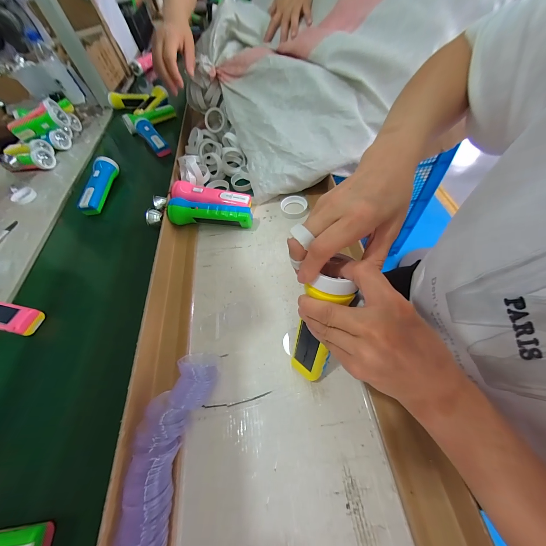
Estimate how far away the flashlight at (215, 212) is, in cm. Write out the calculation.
Edge pixels: (166, 211), (252, 215)
Real size: about 16.9 cm
Size in the image = sqrt((252 - 166)^2 + (215 - 211)^2) = 86 px
Focal length: about 240 px
Distance = focal length * real size / size in the image = 240 * 16.9 / 86 = 47.2 cm
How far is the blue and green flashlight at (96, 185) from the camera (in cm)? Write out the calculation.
Edge pixels: (111, 158), (84, 214)
Real size: about 15.0 cm
Size in the image = sqrt((111 - 84)^2 + (214 - 158)^2) = 62 px
Distance = focal length * real size / size in the image = 240 * 15.0 / 62 = 58.1 cm
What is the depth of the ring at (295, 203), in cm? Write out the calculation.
Edge pixels: (280, 205), (308, 205)
Real size: about 5.7 cm
Size in the image = 308 - 280 = 28 px
Distance = focal length * real size / size in the image = 240 * 5.7 / 28 = 48.9 cm
